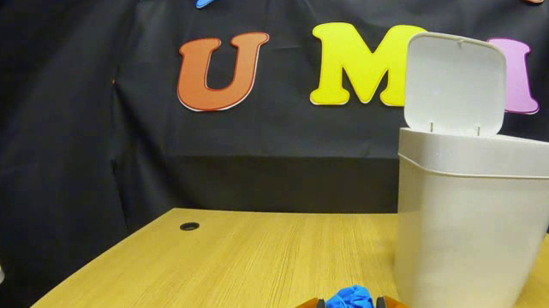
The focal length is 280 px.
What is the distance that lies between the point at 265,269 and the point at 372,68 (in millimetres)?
619

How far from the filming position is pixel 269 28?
751 millimetres

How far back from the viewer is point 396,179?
2.158ft

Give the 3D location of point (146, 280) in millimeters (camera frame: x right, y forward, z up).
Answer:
(-244, 399, -230)

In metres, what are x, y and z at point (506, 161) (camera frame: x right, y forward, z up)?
(0.207, 0.184, 0.000)

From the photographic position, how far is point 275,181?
0.732 meters

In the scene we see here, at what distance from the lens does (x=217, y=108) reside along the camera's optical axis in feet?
2.514

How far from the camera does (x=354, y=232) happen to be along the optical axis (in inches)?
22.60

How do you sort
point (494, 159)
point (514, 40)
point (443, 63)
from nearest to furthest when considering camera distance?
point (494, 159), point (443, 63), point (514, 40)

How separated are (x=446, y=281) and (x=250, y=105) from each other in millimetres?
659

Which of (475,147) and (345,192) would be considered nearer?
(475,147)

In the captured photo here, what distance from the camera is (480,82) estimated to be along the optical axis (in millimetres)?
328

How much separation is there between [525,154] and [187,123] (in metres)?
0.780

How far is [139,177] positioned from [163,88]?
1.038 feet

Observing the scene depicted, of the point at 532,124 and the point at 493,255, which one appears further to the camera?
the point at 532,124

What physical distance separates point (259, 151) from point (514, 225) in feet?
2.043

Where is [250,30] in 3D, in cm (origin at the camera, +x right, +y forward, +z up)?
(-9.8, 76.1, 42.5)

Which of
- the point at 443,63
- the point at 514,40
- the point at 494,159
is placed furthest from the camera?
the point at 514,40

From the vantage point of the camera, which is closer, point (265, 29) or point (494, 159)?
point (494, 159)

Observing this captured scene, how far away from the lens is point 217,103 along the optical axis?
76.6cm

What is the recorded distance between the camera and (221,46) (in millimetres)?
774

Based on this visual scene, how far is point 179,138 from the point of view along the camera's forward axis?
78.2 centimetres

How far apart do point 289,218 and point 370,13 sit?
0.706 m
